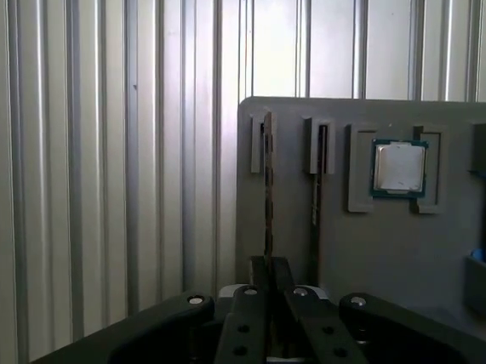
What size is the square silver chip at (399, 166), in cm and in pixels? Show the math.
True size ≈ 3.2 cm
Edge pixels: (398, 191), (401, 142)
Apparent size = sqrt((401 - 398)^2 + (191 - 142)^2) = 49 px
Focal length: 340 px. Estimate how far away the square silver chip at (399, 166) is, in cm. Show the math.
Depth = focal length * true size / apparent size = 340 * 3.2 / 49 = 22.2 cm
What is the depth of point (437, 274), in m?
0.234
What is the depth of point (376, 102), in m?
0.228
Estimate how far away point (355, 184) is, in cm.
22.1
